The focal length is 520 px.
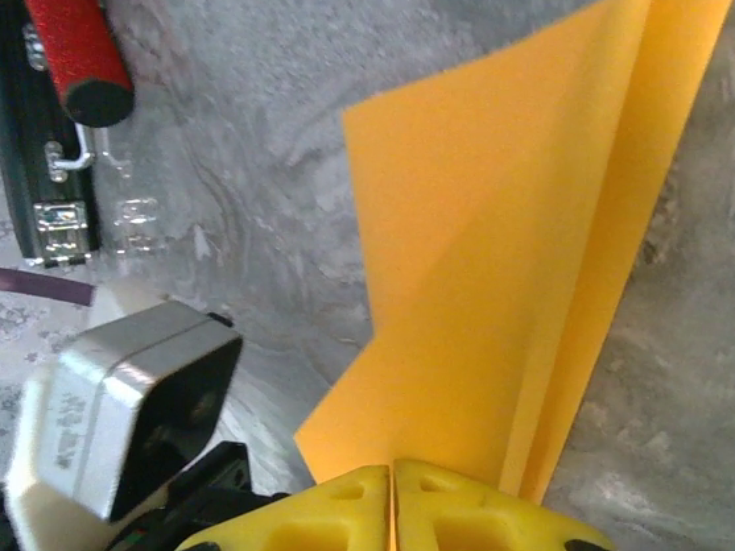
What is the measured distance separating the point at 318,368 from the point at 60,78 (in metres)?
0.252

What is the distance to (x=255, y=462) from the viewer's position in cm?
24.8

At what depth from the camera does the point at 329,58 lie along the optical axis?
141 mm

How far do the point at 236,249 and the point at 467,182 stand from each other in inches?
5.47

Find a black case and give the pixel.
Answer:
[9, 146]

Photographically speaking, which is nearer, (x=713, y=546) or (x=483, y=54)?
(x=713, y=546)

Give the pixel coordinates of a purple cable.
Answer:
[23,286]

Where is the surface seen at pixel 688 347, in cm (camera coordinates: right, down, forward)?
(4.8, 1.1, 7.4)

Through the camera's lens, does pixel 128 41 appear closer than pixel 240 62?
No

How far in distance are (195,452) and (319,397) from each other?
0.149 feet

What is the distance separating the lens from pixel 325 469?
164mm

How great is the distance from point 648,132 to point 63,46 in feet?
1.113

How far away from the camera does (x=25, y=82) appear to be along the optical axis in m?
0.454

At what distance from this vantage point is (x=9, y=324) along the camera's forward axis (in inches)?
26.65

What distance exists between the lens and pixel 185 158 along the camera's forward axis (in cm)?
25.8

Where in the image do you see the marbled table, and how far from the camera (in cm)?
(715, 371), 7.2 cm

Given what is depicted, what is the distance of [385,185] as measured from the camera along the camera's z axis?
12.7 centimetres

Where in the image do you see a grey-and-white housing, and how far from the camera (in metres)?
(122, 397), 0.107 metres

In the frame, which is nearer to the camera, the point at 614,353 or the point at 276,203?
the point at 614,353

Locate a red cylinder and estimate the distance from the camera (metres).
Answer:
(75, 41), 0.310 metres

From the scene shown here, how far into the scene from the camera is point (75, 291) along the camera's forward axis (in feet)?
0.548

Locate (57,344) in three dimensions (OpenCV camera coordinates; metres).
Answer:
(-0.419, 0.094, 0.704)
